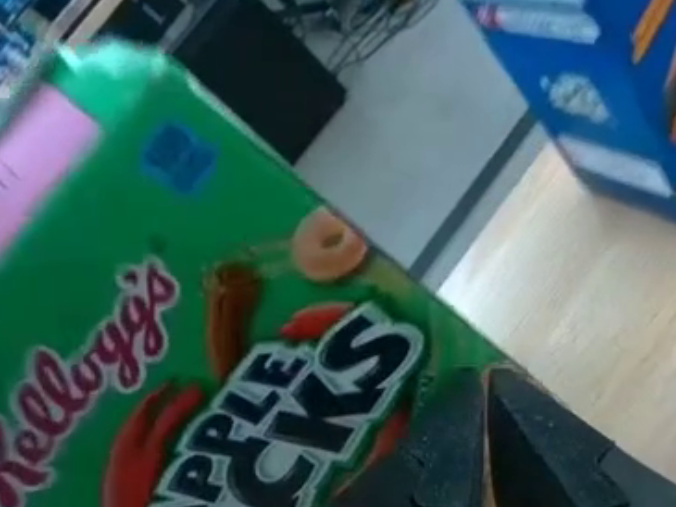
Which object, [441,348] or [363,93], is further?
[363,93]

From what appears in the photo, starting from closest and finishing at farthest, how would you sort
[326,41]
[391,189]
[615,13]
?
[615,13], [391,189], [326,41]

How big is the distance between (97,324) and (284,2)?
3326 millimetres

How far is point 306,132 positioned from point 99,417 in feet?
8.03

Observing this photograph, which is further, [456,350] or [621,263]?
[621,263]

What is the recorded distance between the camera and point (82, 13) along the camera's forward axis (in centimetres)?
233.9

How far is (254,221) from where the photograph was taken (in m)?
0.08

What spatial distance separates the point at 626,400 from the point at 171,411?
0.10 m

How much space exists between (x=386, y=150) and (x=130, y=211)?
207.1 cm

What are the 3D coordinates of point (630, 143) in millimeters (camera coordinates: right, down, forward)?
(64, -24, 125)

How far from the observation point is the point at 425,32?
92.62 inches

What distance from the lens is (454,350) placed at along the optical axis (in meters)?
0.10

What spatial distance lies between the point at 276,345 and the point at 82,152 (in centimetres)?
3.4

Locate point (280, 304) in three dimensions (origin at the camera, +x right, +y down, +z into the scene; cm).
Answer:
(-0.8, 0.7, 8.5)

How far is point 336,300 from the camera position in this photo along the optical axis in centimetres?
8.9

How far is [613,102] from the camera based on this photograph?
0.12 metres

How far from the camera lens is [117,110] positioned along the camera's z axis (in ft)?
0.23

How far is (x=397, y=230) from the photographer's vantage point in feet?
5.99

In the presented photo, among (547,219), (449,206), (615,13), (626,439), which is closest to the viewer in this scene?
(615,13)

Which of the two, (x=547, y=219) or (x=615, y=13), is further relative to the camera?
(x=547, y=219)

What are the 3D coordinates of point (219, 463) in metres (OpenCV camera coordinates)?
(-0.017, 0.030, 0.088)

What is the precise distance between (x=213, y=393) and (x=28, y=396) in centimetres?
2.1

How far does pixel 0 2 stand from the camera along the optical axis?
7.848 ft
